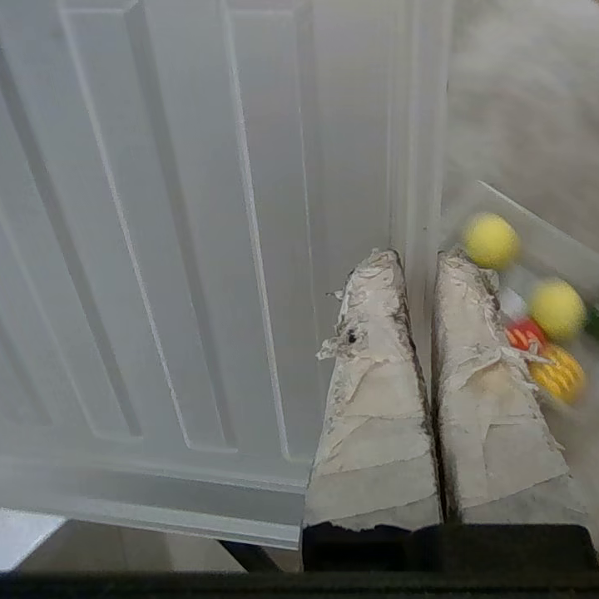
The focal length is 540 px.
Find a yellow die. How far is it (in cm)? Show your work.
Pixel: (557, 373)
Opposite edges: (545, 390), (575, 360)
Apparent size = sqrt((575 - 545)^2 + (390 - 360)^2) = 42 px
True size: about 4.9 cm
Depth = focal length * true size / apparent size = 540 * 4.9 / 42 = 63.0 cm
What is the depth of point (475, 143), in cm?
78.2
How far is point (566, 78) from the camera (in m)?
0.808
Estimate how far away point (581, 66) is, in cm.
81.3
